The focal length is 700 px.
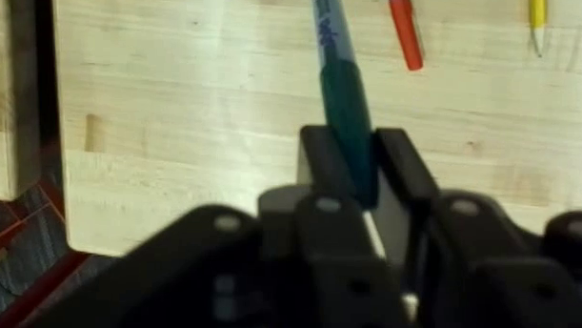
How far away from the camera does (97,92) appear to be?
0.442m

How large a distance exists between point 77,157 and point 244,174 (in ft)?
0.381

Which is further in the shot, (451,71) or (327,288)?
(451,71)

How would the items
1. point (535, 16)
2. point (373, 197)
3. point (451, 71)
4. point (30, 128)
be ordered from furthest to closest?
1. point (30, 128)
2. point (451, 71)
3. point (535, 16)
4. point (373, 197)

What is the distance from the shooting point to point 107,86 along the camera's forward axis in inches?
17.27

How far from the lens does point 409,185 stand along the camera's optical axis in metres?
0.143

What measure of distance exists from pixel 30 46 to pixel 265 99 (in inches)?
6.60

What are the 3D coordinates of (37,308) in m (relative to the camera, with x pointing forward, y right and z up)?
(1.278, -0.466, -0.265)

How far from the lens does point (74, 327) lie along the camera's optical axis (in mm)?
93

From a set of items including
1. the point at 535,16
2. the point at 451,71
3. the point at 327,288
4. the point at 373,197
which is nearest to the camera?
the point at 327,288

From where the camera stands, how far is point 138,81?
1.423 ft

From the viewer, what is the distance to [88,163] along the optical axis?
46.4 centimetres

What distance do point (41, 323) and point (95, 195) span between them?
0.393 meters

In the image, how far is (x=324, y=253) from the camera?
109 millimetres

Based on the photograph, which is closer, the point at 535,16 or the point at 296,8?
the point at 535,16

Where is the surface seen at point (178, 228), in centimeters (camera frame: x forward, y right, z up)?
(11.8, -1.9, -1.1)

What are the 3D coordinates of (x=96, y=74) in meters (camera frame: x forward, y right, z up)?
(0.437, -0.125, 0.057)

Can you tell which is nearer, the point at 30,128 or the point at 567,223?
the point at 567,223

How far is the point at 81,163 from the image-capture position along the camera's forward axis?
0.465 m

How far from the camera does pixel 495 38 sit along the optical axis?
386 mm

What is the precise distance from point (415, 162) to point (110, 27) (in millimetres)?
315

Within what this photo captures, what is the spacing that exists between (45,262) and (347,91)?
1692mm

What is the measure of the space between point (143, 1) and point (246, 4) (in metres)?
0.065
